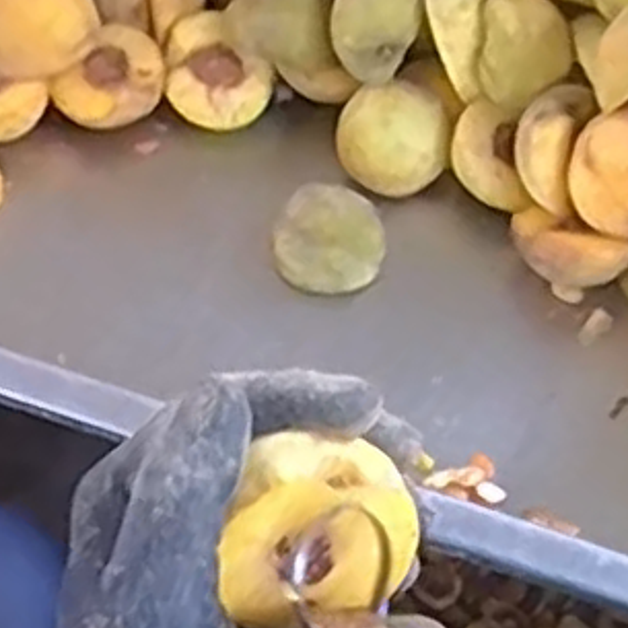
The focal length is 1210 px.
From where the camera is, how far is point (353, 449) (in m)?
0.347

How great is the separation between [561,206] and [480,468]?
14.2cm

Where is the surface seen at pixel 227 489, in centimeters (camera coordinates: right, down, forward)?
(-2.3, 4.8, 32.7)

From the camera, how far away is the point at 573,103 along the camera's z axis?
606 millimetres

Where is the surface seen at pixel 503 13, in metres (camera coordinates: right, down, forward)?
(0.095, -0.149, 0.610)

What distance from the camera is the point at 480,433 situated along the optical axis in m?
0.598

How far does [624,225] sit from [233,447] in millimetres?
321

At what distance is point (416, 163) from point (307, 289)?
90 millimetres

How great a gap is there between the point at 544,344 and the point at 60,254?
28.3 cm

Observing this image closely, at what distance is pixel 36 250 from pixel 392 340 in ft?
0.718

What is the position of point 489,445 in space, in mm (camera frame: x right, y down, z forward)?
(87, 65, 593)

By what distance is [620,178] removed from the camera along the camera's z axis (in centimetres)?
57.8

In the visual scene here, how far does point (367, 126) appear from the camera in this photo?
655mm

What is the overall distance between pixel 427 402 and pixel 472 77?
0.167 meters

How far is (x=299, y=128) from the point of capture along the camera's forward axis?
0.715 meters

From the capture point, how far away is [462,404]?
24.10 inches

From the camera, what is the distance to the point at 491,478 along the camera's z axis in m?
0.573

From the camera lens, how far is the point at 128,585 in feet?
1.056

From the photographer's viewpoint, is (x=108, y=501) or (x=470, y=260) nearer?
(x=108, y=501)
